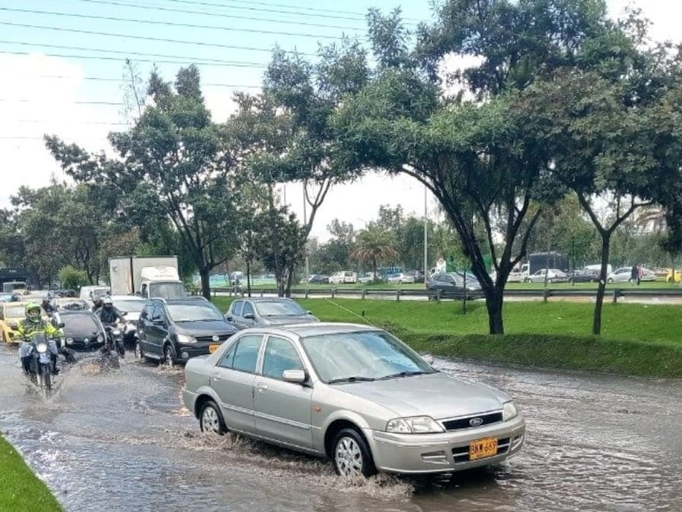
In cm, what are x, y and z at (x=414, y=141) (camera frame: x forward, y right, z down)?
(1700, 151, -237)

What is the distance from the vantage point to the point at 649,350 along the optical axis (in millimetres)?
15964

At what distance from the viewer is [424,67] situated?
770 inches

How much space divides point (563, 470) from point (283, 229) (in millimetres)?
29031

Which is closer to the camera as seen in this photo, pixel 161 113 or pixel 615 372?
pixel 615 372

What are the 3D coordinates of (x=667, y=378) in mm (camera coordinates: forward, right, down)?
(14856, 5940, 2221)

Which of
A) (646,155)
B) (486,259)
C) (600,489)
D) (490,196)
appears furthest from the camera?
(486,259)

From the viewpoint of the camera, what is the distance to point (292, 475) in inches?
322

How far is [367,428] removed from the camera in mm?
7251

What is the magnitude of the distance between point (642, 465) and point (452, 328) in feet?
68.2

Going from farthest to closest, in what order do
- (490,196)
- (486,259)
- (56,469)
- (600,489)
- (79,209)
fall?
(79,209), (486,259), (490,196), (56,469), (600,489)

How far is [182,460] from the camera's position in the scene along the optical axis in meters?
9.11

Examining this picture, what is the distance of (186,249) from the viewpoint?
47.2 meters

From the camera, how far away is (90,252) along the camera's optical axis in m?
60.6

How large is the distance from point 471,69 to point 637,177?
5956mm

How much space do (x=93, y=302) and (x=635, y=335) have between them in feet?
62.5

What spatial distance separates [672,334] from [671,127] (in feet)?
27.4

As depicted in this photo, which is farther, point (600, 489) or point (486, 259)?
point (486, 259)

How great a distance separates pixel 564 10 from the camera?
18.0 metres

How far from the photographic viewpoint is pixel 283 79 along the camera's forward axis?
19566 mm

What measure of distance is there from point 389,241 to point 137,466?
6466 cm

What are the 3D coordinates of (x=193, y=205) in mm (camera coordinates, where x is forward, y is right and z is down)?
(36905, -6579, -2234)

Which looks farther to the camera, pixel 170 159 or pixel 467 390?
pixel 170 159
